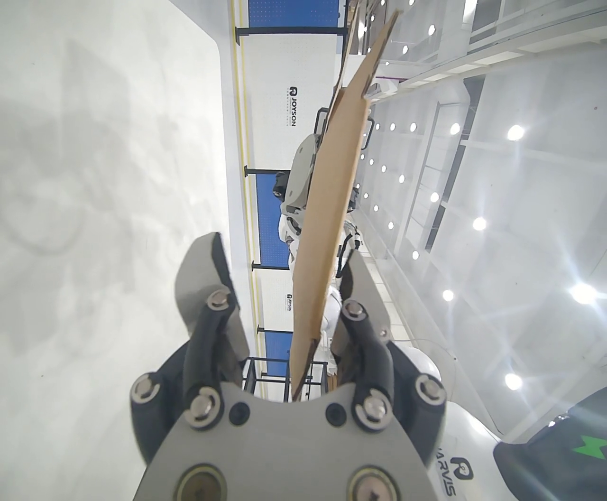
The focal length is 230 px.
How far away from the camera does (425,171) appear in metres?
4.82

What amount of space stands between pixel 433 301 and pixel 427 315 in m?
0.32

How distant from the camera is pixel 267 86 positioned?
2501mm

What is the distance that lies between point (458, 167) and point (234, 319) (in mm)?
5337

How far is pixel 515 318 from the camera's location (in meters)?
3.14

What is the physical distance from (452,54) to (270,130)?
351.4cm

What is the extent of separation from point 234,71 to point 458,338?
17.569 ft

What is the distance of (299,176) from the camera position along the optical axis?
227 millimetres

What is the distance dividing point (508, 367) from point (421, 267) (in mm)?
2288

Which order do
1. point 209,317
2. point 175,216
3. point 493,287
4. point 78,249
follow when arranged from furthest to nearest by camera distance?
1. point 493,287
2. point 175,216
3. point 78,249
4. point 209,317

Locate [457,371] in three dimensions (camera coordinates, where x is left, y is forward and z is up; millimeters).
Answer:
(-3054, 3967, -2128)

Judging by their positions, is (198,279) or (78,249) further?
(78,249)

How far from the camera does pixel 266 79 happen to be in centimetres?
247.2

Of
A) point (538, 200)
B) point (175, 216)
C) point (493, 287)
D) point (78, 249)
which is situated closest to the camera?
point (78, 249)

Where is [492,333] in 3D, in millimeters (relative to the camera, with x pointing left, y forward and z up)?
(-3247, 3457, -1270)

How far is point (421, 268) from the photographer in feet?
16.13

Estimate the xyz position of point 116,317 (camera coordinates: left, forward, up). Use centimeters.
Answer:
(19.6, 24.8, -7.1)

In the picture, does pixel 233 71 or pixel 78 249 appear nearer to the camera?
pixel 78 249

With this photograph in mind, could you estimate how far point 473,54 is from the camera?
3.00m

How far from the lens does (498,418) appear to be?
325.2 cm

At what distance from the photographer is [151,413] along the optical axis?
0.06 m

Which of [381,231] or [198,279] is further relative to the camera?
[381,231]

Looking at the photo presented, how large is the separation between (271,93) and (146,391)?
3097 millimetres
